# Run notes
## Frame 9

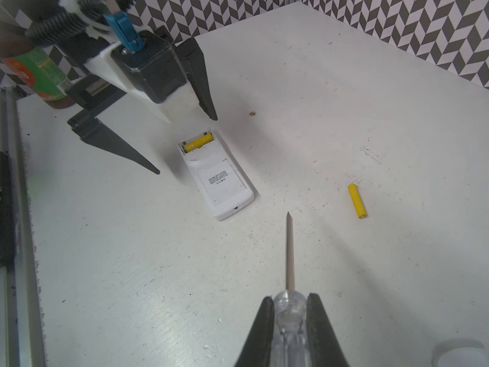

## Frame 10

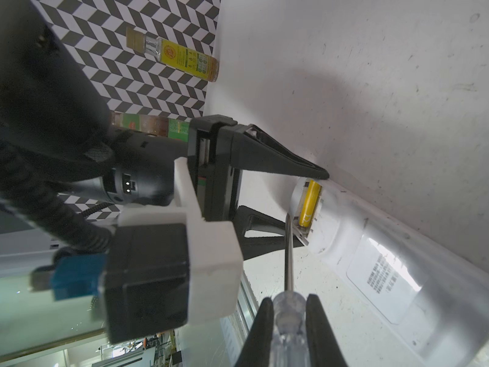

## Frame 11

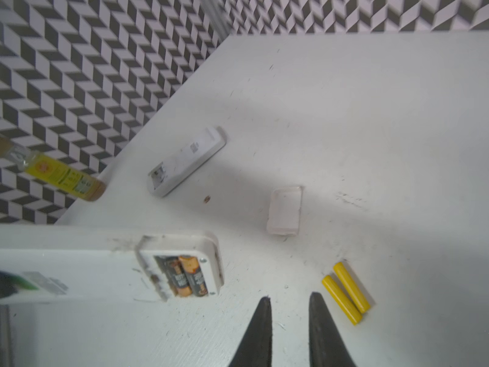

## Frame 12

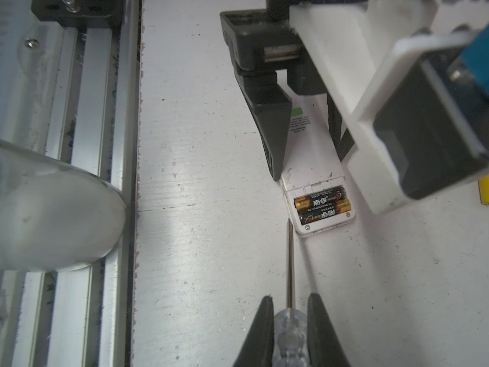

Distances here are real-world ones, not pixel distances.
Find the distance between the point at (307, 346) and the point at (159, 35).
They're about 295mm apart.
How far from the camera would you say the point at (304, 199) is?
The depth is 154mm.
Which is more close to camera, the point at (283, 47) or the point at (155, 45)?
The nearer one is the point at (283, 47).
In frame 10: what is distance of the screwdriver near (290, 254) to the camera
121mm from the camera.
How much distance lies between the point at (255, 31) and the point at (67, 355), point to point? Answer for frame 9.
Just about 687mm.
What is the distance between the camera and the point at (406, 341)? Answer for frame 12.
The point at (406, 341) sits about 134mm away.
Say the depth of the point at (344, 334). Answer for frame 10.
Roughly 140mm from the viewpoint.
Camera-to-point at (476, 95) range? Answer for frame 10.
The camera is 80mm from the point at (476, 95).
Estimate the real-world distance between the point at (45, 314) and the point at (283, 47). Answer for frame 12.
roughly 223mm
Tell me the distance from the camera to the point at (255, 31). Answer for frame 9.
The camera is 587mm from the point at (255, 31).
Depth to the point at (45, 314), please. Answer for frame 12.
166mm, roughly.
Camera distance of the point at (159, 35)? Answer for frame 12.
250mm or so.
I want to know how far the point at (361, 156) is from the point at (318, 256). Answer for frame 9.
approx 162mm
